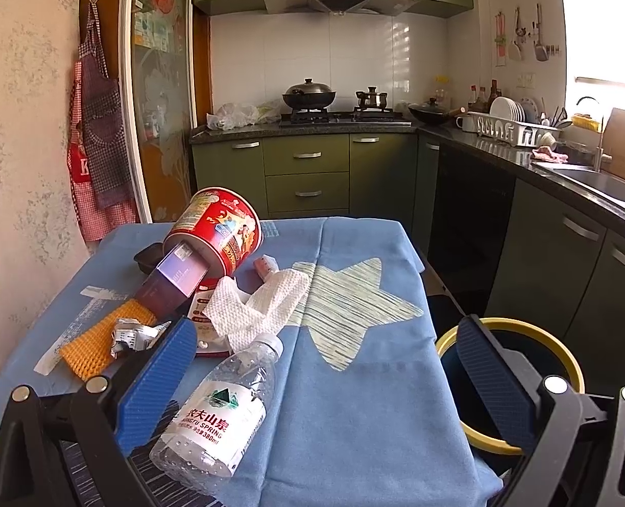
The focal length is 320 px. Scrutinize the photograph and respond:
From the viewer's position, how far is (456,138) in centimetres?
123.0

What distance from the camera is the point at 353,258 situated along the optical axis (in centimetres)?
51.4

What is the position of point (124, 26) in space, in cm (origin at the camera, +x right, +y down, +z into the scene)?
(-68.7, -78.4, 74.5)

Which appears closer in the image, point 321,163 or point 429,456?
point 429,456

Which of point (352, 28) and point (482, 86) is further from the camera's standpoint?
point (352, 28)

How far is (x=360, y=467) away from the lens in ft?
0.71

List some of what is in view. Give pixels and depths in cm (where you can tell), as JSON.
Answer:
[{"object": "yellow-rimmed bin", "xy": [546, 352], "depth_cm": 35.8}, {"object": "white paper towel", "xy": [258, 308], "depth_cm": 35.7}, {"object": "clear water bottle", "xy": [219, 413]}]

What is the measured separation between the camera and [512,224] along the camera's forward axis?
87.4 cm

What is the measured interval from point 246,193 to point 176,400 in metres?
1.54

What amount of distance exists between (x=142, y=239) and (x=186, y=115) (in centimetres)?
125.6

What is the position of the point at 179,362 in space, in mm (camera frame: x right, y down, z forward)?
(-48, 40, 101)

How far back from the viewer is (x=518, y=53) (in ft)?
3.89

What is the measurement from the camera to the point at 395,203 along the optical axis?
1793mm

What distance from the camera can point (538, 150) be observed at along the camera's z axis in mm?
918

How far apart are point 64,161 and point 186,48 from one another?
988mm

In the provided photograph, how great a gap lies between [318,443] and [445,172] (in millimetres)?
1368

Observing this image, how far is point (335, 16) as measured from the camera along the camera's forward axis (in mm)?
1684

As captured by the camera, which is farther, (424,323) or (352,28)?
(352,28)
